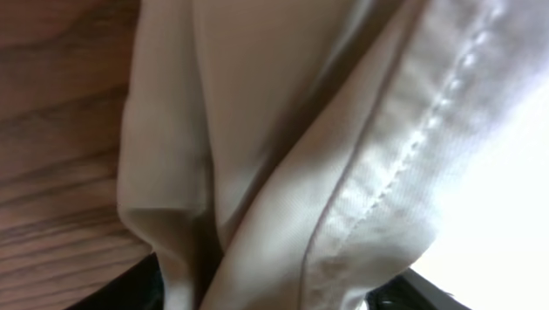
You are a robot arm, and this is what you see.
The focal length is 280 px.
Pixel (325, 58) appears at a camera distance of 2.4 inches.
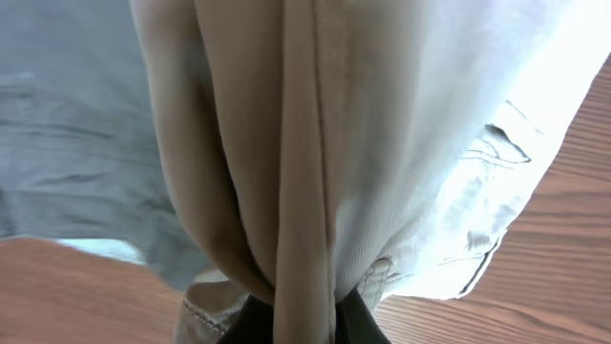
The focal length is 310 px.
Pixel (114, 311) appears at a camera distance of 12.3 inches.
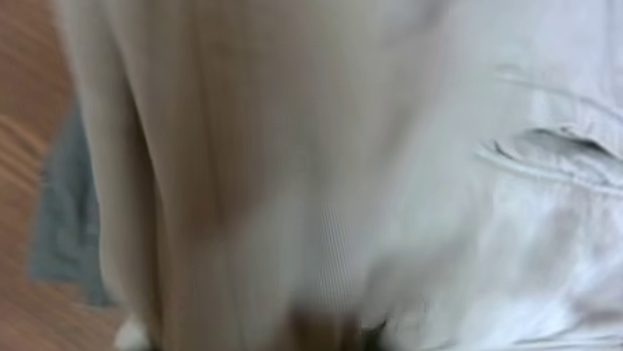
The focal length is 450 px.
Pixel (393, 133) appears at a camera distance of 9.3 inches.
